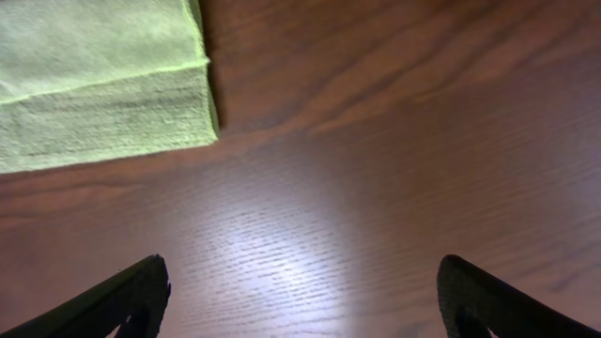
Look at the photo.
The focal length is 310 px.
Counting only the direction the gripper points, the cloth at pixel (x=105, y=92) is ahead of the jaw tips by 15.4cm.
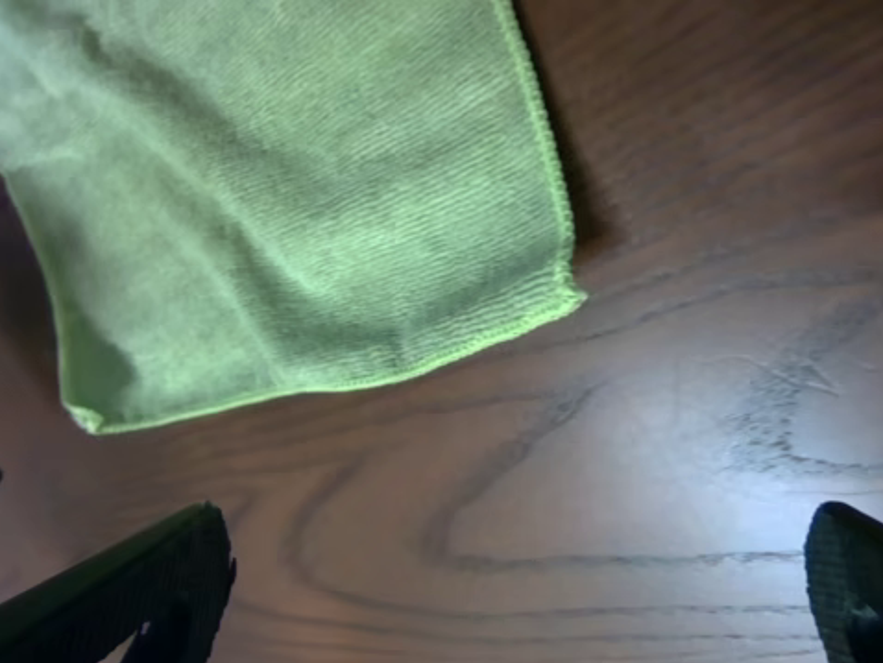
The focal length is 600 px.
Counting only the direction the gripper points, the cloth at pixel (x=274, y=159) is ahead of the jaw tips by 14.6cm.
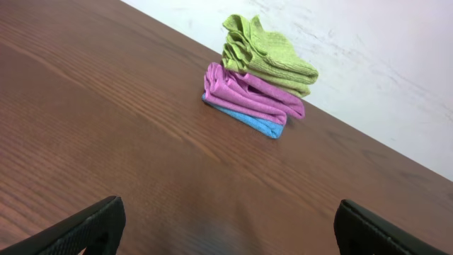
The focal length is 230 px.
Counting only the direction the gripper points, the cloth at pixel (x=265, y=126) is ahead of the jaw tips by 30.2cm.
